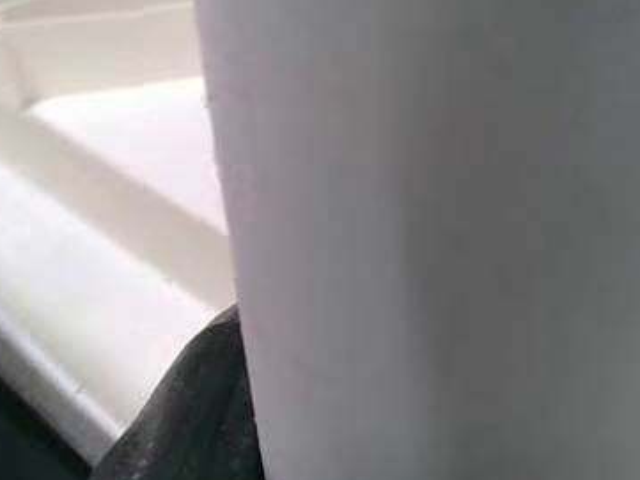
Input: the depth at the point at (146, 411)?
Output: 6.6 centimetres
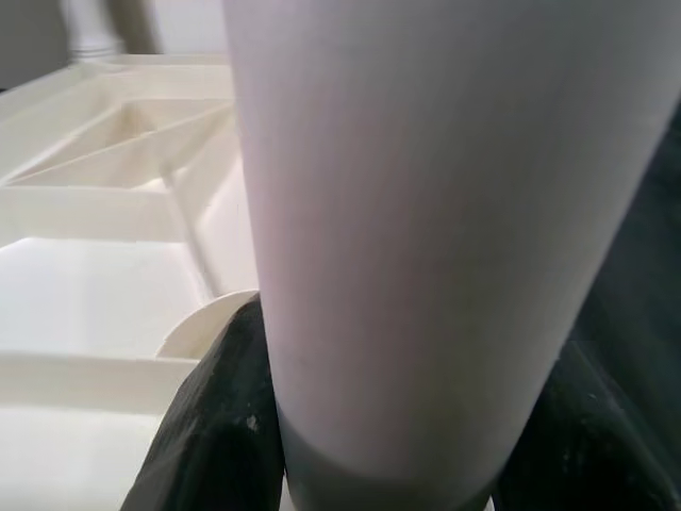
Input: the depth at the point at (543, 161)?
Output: 4.3 centimetres
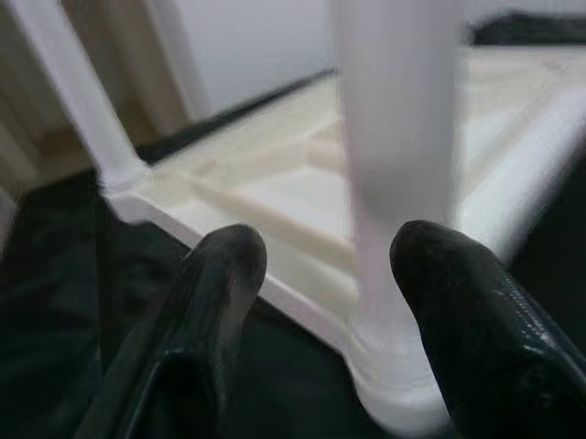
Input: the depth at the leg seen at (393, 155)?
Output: 11.7 centimetres
